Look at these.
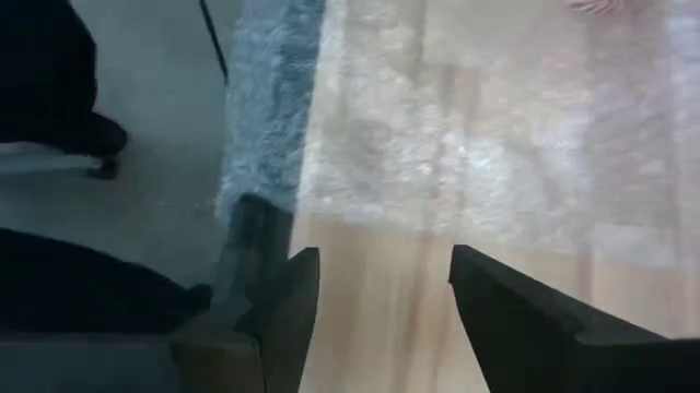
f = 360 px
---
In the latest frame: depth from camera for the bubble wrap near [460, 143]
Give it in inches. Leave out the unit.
6.9

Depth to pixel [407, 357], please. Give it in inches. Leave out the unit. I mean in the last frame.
6.1

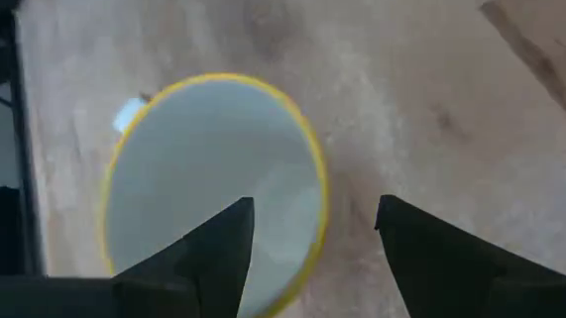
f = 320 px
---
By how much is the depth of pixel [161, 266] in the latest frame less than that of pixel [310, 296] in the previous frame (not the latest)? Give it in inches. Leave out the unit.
1.2

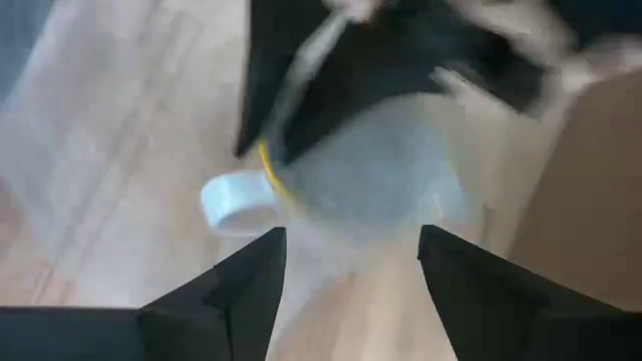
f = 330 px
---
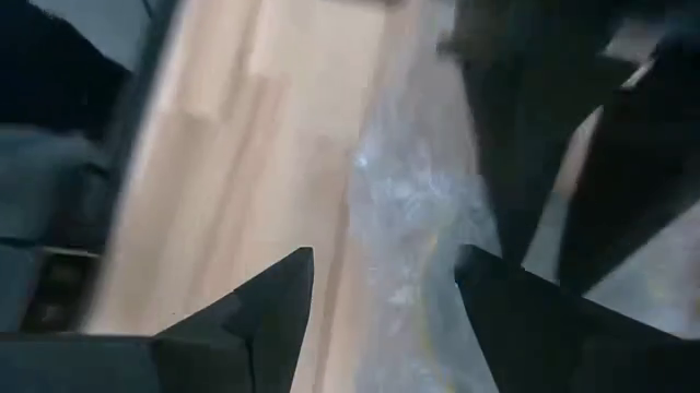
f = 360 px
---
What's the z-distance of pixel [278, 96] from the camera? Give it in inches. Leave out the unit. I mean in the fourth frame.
9.2

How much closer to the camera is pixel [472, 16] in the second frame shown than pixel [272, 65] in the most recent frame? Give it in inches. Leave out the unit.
1.8

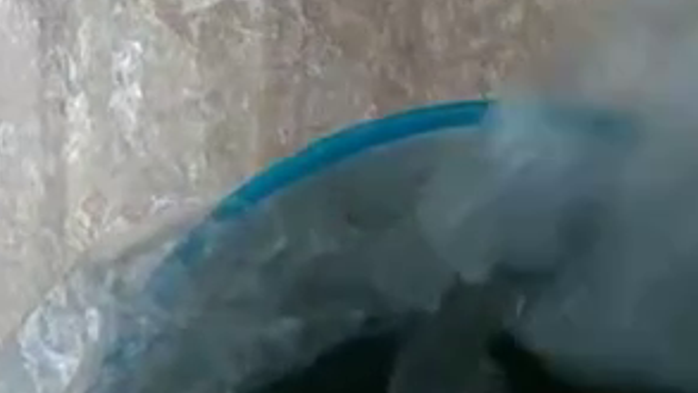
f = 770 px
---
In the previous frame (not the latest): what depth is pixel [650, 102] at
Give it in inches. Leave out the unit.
4.3

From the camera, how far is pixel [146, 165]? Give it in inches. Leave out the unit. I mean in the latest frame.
7.0

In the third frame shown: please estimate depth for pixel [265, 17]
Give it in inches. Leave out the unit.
4.9

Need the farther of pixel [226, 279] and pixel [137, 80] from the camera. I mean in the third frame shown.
pixel [137, 80]

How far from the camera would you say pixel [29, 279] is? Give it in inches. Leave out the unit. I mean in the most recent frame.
7.0

